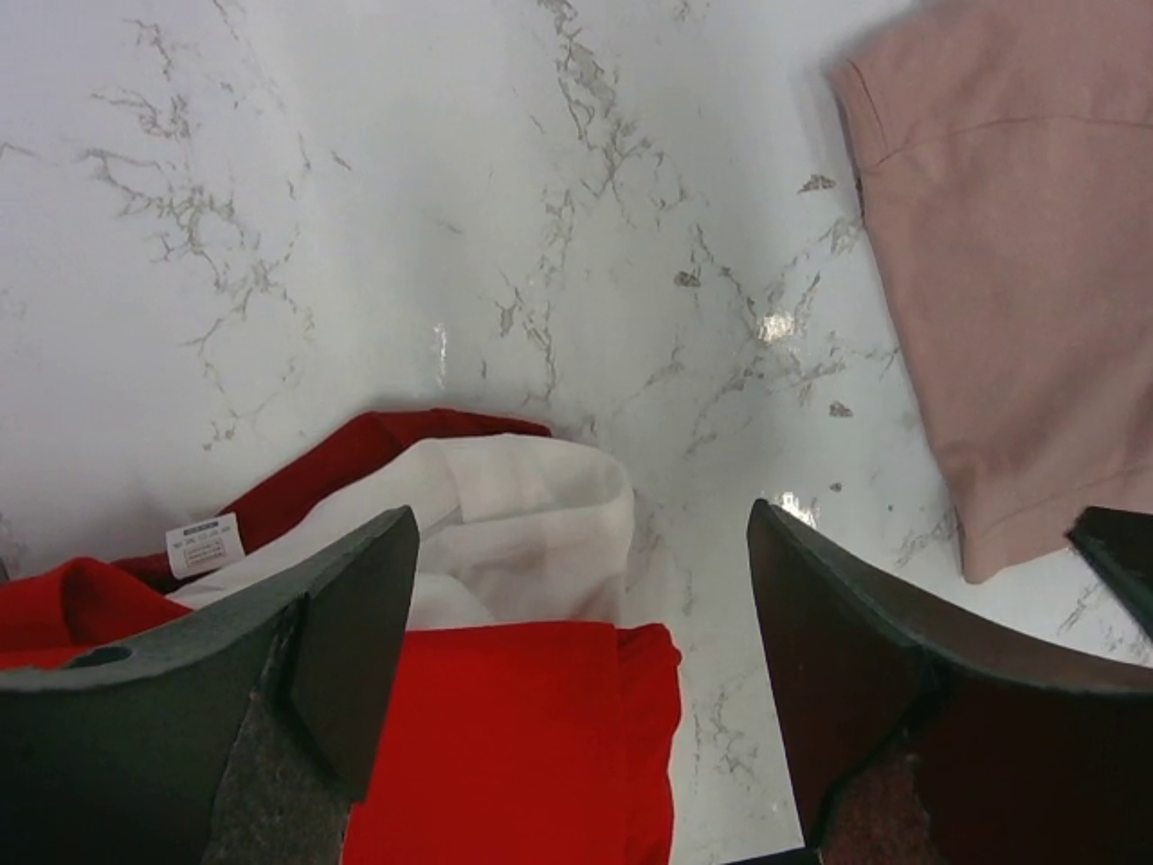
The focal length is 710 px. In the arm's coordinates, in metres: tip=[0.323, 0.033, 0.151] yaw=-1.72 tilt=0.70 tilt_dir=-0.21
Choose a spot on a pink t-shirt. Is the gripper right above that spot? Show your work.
Pink t-shirt: pixel (1002, 112)
Spot straight below the gripper: (563, 420)
Gap right in the image ≈ 0.173 m
Gap up in the image ≈ 0.120 m
Image right, in the arm's axes = (cos(yaw), sin(yaw)) = (cos(-1.72), sin(-1.72)) = (-0.149, -0.989)
Image up, in the arm's axes = (-sin(yaw), cos(yaw)) = (0.989, -0.149)
Move = gap right × image right + gap up × image up = 0.173 × (-0.149, -0.989) + 0.120 × (0.989, -0.149) = (0.093, -0.189) m
New position = tip + move = (0.323, 0.033) + (0.093, -0.189) = (0.416, -0.156) m
Distance to move = √(0.093² + (-0.189)²) = 0.211 m
Lined up (within 0.02 m)? 0.211 ≥ 0.02, so no
